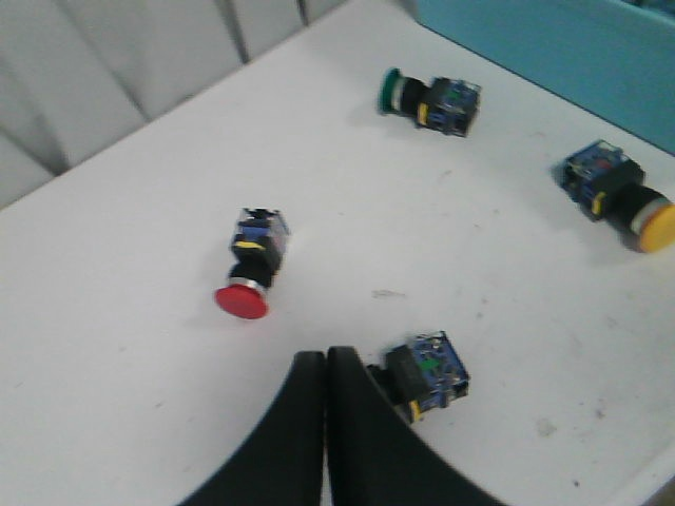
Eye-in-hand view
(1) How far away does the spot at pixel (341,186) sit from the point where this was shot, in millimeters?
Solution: Looks like 426 mm.
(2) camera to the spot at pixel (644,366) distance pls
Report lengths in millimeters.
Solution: Maybe 300 mm.
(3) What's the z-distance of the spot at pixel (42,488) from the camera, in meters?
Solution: Estimated at 0.322 m.
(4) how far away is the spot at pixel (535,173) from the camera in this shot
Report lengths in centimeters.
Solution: 39.5 cm from the camera.
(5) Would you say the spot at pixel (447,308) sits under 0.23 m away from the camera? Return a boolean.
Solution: False
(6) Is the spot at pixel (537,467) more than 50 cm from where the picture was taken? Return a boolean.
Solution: False
